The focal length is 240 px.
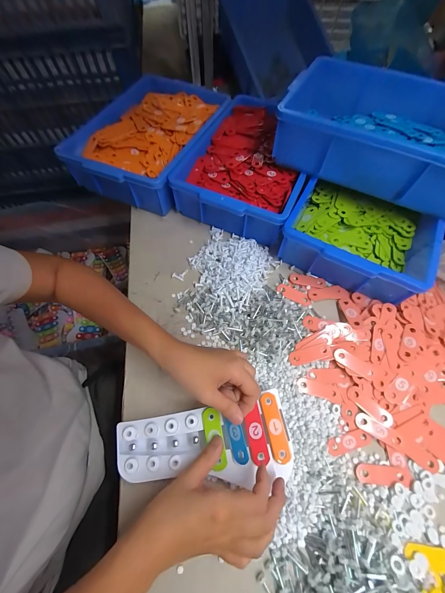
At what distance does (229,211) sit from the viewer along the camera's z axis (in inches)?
17.25

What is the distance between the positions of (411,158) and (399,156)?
0.053ft

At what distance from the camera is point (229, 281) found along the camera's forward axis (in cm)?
43.9

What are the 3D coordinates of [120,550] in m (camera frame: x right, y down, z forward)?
(-0.101, 0.251, 0.233)

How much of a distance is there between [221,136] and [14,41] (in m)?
0.61

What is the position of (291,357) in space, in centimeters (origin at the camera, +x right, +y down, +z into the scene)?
(11.4, 10.1, 39.1)

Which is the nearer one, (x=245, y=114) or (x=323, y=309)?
(x=323, y=309)

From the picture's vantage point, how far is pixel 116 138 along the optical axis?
515 mm

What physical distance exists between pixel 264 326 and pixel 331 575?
0.30 m

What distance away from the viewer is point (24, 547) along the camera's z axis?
0.851ft

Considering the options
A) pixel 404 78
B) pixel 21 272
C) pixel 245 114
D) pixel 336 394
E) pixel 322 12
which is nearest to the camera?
pixel 21 272

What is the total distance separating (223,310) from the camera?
43.1 centimetres

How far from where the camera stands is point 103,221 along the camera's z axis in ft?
3.31

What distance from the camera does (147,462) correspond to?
11.83 inches

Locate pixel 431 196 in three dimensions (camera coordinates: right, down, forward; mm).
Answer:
(347, -166, 392)

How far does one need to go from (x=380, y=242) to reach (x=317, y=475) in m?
0.43

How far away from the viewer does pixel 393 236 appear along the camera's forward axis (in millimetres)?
475

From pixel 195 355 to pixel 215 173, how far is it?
0.39 meters

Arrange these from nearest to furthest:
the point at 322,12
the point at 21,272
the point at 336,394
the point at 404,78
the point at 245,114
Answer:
the point at 21,272 < the point at 336,394 < the point at 404,78 < the point at 245,114 < the point at 322,12

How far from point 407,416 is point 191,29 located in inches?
35.92

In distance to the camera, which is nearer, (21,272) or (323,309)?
(21,272)

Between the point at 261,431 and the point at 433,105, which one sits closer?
the point at 261,431

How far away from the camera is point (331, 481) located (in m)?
0.32
